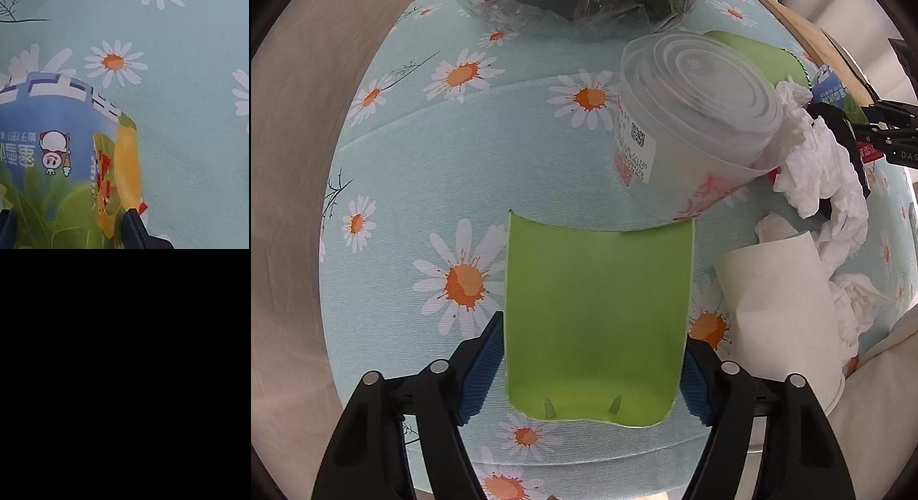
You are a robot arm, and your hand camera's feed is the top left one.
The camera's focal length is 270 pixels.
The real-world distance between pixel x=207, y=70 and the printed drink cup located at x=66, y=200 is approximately 13 cm.
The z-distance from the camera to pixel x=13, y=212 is 10 cm.
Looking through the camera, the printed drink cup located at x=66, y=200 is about 9 cm away.
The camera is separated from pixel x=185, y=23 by 19 cm.
